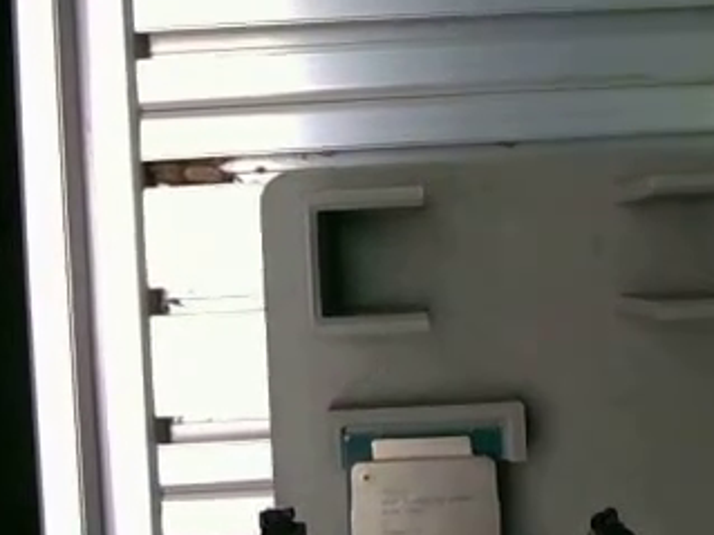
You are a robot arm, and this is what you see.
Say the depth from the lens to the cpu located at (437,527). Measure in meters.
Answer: ~0.256 m.
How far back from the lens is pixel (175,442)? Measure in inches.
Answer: ~11.1 in.
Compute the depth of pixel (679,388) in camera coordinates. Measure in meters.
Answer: ~0.268 m.
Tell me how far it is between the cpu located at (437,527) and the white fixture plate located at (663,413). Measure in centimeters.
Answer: ~7.8 cm.
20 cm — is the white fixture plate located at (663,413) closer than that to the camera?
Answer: No.
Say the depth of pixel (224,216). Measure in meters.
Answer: ~0.277 m.
